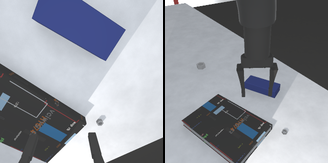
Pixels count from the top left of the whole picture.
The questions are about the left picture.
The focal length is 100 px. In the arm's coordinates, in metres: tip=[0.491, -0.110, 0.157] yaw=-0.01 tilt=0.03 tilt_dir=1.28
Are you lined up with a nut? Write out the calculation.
Nut: at (100, 123)
Going straight down, the gripper lands at: (65, 99)
Error right in the image ≈ 0.075 m
Error up in the image ≈ -0.060 m
Image right, in the arm's axes = (cos(yaw), sin(yaw)) = (cos(-0.01), sin(-0.01)) = (1.000, -0.010)
Image up, in the arm's axes = (-sin(yaw), cos(yaw)) = (0.010, 1.000)
Move = error right · image right + error up · image up = 0.075 · (1.000, -0.010) + (-0.060) · (0.010, 1.000) = (0.074, -0.061) m
New position = tip + move = (0.491, -0.110) + (0.074, -0.061) = (0.565, -0.171) m
Length of the move = √(0.074² + (-0.061)²) = 0.096 m
Lined up (within 0.02 m)? 0.096 ≥ 0.02, so no
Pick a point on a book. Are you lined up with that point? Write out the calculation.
Book: at (17, 111)
Going straight down, the gripper lands at: (65, 99)
Error right in the image ≈ -0.086 m
Error up in the image ≈ -0.010 m
Image right, in the arm's axes = (cos(yaw), sin(yaw)) = (cos(-0.01), sin(-0.01)) = (1.000, -0.010)
Image up, in the arm's axes = (-sin(yaw), cos(yaw)) = (0.010, 1.000)
Move = error right · image right + error up · image up = -0.086 · (1.000, -0.010) + (-0.010) · (0.010, 1.000) = (-0.086, -0.009) m
New position = tip + move = (0.491, -0.110) + (-0.086, -0.009) = (0.405, -0.119) m
Length of the move = √((-0.086)² + (-0.009)²) = 0.086 m
Lined up (within 0.02 m)? 0.086 ≥ 0.02, so no
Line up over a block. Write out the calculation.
Block: at (80, 25)
Going straight down, the gripper lands at: (65, 99)
Error right in the image ≈ 0.025 m
Error up in the image ≈ 0.127 m
Image right, in the arm's axes = (cos(yaw), sin(yaw)) = (cos(-0.01), sin(-0.01)) = (1.000, -0.010)
Image up, in the arm's axes = (-sin(yaw), cos(yaw)) = (0.010, 1.000)
Move = error right · image right + error up · image up = 0.025 · (1.000, -0.010) + 0.127 · (0.010, 1.000) = (0.026, 0.127) m
New position = tip + move = (0.491, -0.110) + (0.026, 0.127) = (0.517, 0.017) m
Length of the move = √(0.026² + 0.127²) = 0.130 m
Lined up before the move (within 0.02 m)? 0.130 ≥ 0.02, so no
